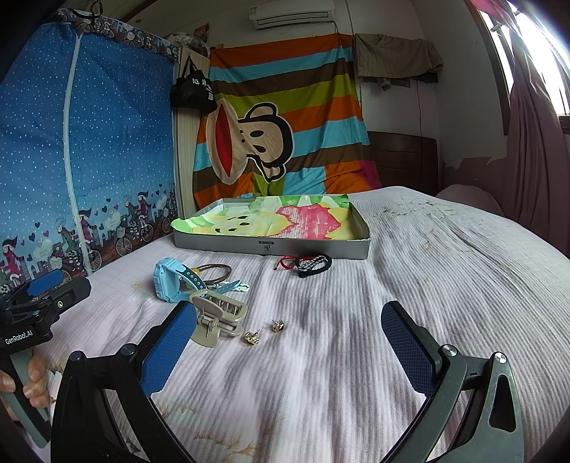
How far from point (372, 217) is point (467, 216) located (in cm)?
23.9

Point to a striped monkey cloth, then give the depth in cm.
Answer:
(277,118), 152.3 cm

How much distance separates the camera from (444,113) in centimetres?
121.4

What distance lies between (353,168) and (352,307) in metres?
1.38

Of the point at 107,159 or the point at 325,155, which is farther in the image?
the point at 325,155

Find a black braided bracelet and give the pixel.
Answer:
(314, 264)

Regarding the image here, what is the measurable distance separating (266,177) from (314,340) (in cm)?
139.1

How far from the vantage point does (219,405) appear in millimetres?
126

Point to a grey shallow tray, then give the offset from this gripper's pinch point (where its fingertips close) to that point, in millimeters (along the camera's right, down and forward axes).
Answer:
(270, 246), offset (-25, -27, 210)

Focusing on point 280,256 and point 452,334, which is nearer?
point 452,334

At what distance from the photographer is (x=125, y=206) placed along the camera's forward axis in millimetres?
814

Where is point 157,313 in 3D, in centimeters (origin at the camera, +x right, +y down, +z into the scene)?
(-15.1, 8.6, 21.5)

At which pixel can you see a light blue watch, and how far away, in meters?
(174, 281), 0.247 meters

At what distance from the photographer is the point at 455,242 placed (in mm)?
292

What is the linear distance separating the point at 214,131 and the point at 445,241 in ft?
5.23

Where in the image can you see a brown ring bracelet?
(213, 271)

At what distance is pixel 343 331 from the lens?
0.20 metres

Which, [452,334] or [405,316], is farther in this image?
[452,334]

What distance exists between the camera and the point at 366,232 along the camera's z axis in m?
0.37

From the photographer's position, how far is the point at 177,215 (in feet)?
4.30

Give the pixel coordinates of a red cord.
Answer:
[283,264]

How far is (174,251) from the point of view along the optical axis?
1.128ft

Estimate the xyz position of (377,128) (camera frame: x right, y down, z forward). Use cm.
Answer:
(73.8, -90.6, 150.6)
